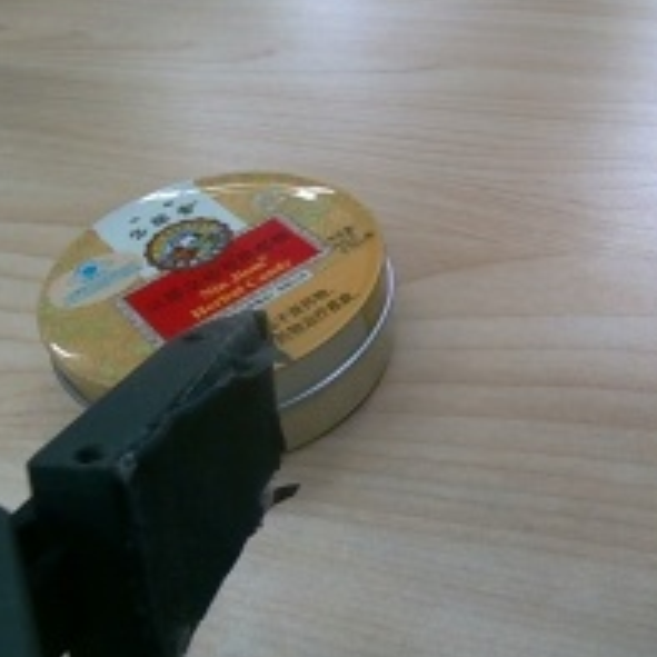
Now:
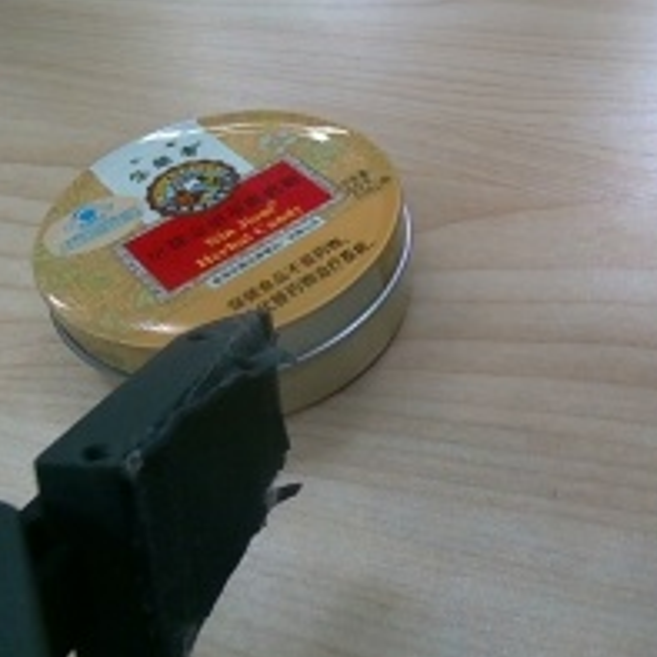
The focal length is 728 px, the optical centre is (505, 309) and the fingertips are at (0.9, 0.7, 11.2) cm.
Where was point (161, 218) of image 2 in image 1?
[159, 272]
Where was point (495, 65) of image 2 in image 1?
[475, 126]
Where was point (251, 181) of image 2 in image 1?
[244, 238]
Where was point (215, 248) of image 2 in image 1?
[209, 300]
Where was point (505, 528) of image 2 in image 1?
[482, 561]
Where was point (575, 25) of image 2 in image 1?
[550, 88]
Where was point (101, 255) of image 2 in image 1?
[102, 307]
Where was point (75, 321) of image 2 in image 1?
[76, 369]
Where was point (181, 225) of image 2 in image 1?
[178, 278]
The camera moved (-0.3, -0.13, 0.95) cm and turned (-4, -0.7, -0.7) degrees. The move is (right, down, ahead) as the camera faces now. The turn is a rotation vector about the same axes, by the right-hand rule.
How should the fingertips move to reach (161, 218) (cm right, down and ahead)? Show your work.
Match in image 1: (159, 272)
Lens distortion: small
With the camera's turn undone = (159, 272) rotated by (4, 0.7, 0.7) degrees = (169, 217)
Disparity in x = 169 − 161 = 8 px, too small to triangulate
Estimated depth ≈ 14.0 cm
Right of the camera = (x − centre x) × depth ÷ focal length = (161 − 505) × 14.0 ÷ 728 = -6.6 cm
Down from the camera = (y − centre y) × depth ÷ focal length = (218 − 309) × 14.0 ÷ 728 = -1.8 cm
Offset = (right, down, depth) − fingertips = (-6.6, -1.8, 14.0) − (0.9, 0.7, 11.2) = (-7.5, -2.5, 2.8) cm
Would closing now pinch that exact spot? no
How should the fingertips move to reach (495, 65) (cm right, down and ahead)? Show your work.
Match in image 1: (475, 126)
Lens distortion: small
With the camera's turn undone = (475, 126) rotated by (4, 0.7, 0.7) degrees = (486, 71)
Disparity in x = 486 − 495 = -9 px, too small to triangulate
Estimated depth ≈ 22.2 cm
Right of the camera = (x − centre x) × depth ÷ focal length = (495 − 505) × 22.2 ÷ 728 = -0.3 cm
Down from the camera = (y − centre y) × depth ÷ focal length = (65 − 309) × 22.2 ÷ 728 = -7.4 cm
Offset = (right, down, depth) − fingertips = (-0.3, -7.4, 22.2) − (0.9, 0.7, 11.2) = (-1.2, -8.1, 11.0) cm
Would closing now pinch that exact spot? no
